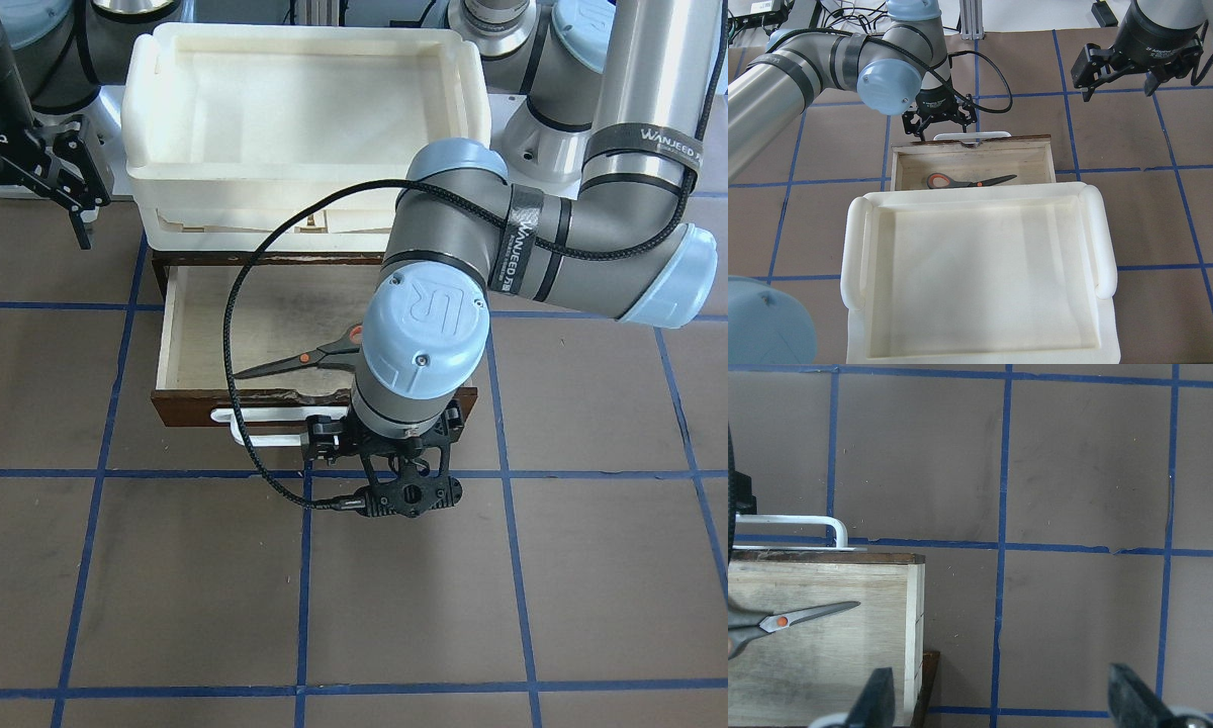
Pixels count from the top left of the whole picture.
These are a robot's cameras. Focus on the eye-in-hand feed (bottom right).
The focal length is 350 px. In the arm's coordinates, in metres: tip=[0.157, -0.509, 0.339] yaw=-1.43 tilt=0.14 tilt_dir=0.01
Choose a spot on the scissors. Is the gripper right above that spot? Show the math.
Scissors: at (796, 617)
Spot straight below the gripper: (979, 595)
Offset right in the picture ≈ -0.195 m
Offset up in the picture ≈ -0.005 m
Picture right, in the arm's axes = (cos(yaw), sin(yaw)) = (cos(-1.43), sin(-1.43)) = (0.140, -0.990)
Picture up, in the arm's axes = (-sin(yaw), cos(yaw)) = (0.990, 0.140)
Move = offset right · picture right + offset up · picture up = -0.195 · (0.140, -0.990) + (-0.005) · (0.990, 0.140) = (-0.032, 0.192) m
New position = tip + move = (0.157, -0.509) + (-0.032, 0.192) = (0.125, -0.317) m
Distance to move = √((-0.032)² + 0.192²) = 0.195 m
Lined up (within 0.02 m)? 0.195 ≥ 0.02, so no
